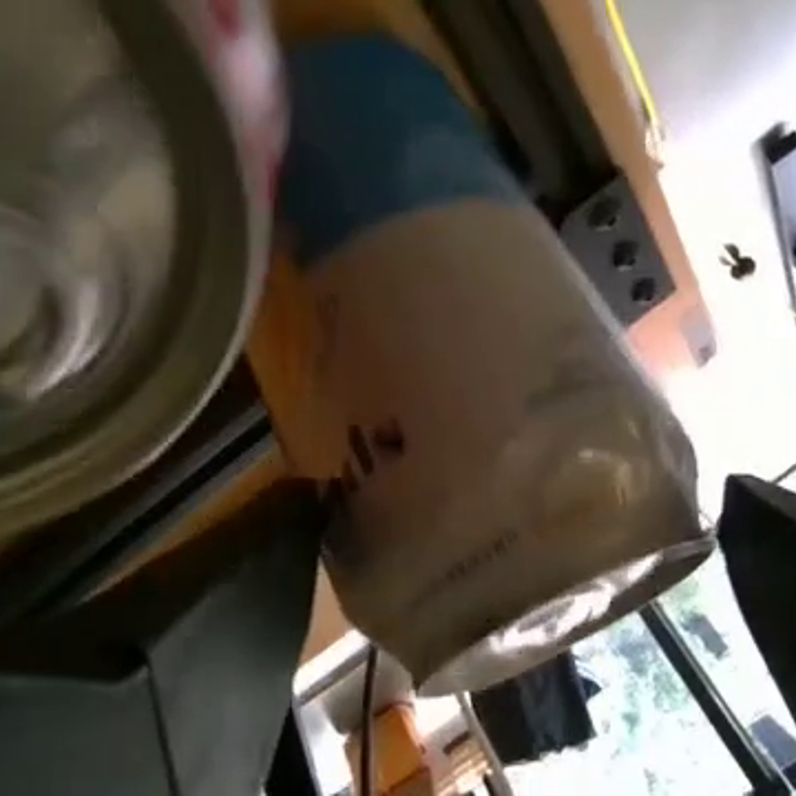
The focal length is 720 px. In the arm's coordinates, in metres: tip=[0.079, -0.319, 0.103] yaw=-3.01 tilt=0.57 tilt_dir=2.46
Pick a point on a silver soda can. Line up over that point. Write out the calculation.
Silver soda can: pixel (496, 463)
Spot straight below the gripper: (518, 520)
Offset right in the picture ~ -0.004 m
Offset up in the picture ~ 0.014 m
Picture right, in the arm's axes = (cos(yaw), sin(yaw)) = (cos(-3.01), sin(-3.01)) = (-0.991, -0.131)
Picture up, in the arm's axes = (-sin(yaw), cos(yaw)) = (0.131, -0.991)
Move = offset right * picture right + offset up * picture up = -0.004 * (-0.991, -0.131) + 0.014 * (0.131, -0.991) = (0.006, -0.013) m
Target = tip + move = (0.079, -0.319) + (0.006, -0.013) = (0.085, -0.332) m
Distance to move = sqrt(0.006**2 + (-0.013)**2) = 0.014 m
Already lined up (within 0.02 m)? 0.014 < 0.02, so yes
